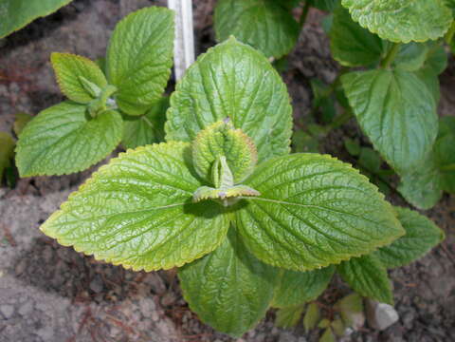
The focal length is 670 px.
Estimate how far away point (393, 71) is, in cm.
39.3
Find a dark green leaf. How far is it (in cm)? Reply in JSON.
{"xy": [314, 214], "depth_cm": 27.1}
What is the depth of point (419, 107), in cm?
37.8
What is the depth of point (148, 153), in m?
0.285
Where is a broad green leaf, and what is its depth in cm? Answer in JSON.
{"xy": [141, 212], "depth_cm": 27.6}
